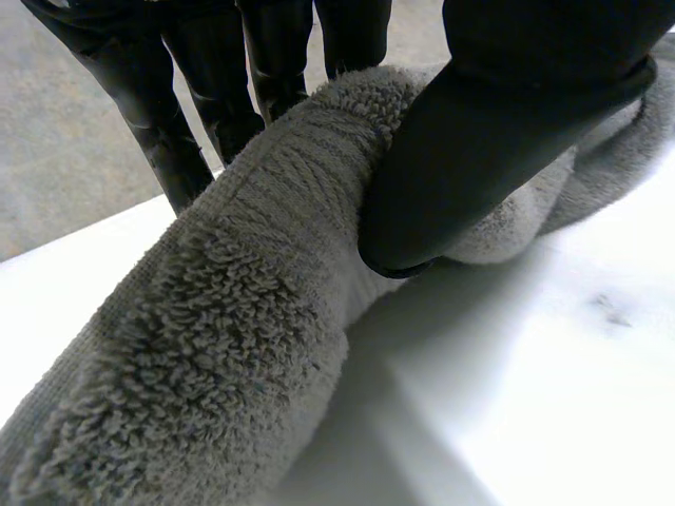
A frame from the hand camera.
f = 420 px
1. How far does the camera sit from point (69, 206) (mm)?
681
2. Is point (317, 55) less than 2000 mm from the camera?
yes
3. I'm trying to tell which is farther from the camera, point (32, 33) or point (70, 221).
point (70, 221)
4. the depth at point (41, 34) (mm)?
594
5. how far is it point (70, 221) to point (32, 33)
Use mm.
281
6. What's the 3D distance point (41, 34) to point (133, 153) (mm)?
197
7. Estimate the distance from the camera to point (133, 153). Use mm.
693
8. How far apart, point to point, are point (317, 55) and point (69, 206) (mm)?
506
